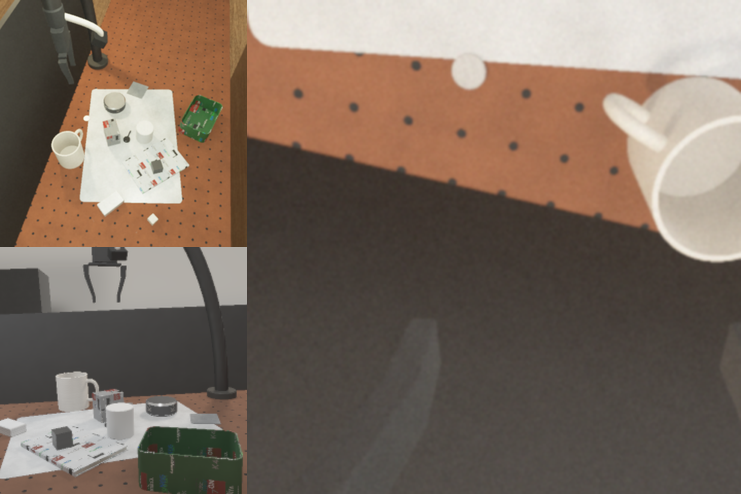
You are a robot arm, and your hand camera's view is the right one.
forward end effector travel left to the mug located at (717, 171): 296 mm.
left or right from the fingertips to the coin located at (468, 71): Left.
left/right shift for the mug located at (717, 171): Right: 124 mm.
the coin located at (468, 71) depth along approach from the jaw tips: 297 mm.
